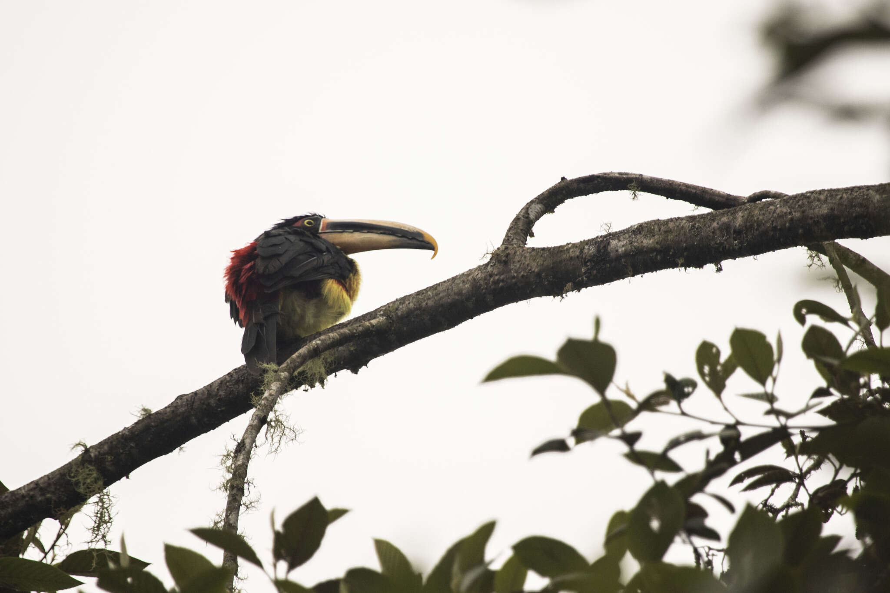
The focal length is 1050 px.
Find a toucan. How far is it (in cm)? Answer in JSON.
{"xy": [304, 277], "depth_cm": 97.5}
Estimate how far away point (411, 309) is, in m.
0.707
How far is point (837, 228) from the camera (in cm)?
61.3
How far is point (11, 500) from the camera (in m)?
0.709
